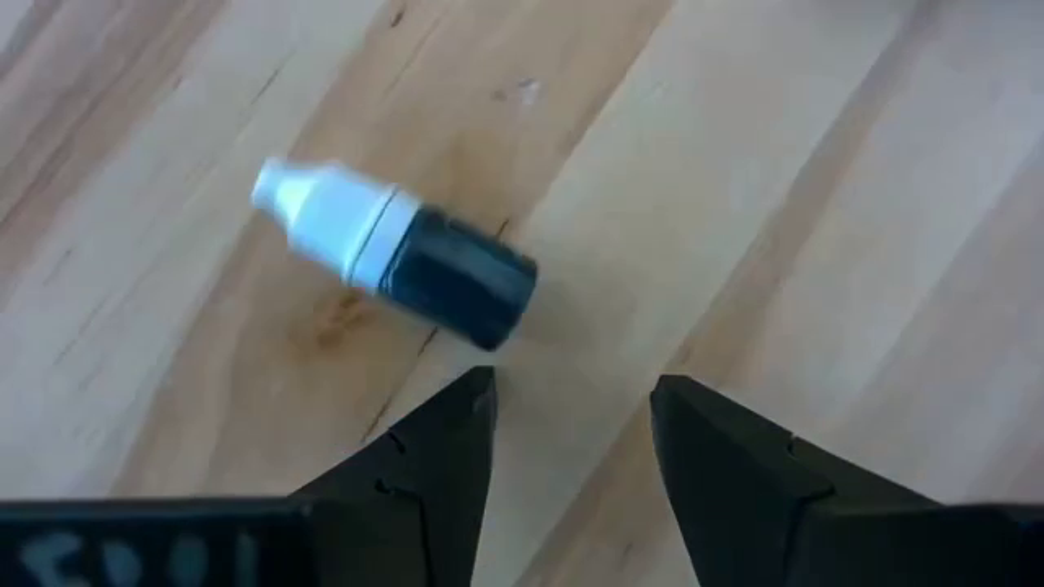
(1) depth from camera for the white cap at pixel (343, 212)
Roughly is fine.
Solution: Somewhere near 3 inches.
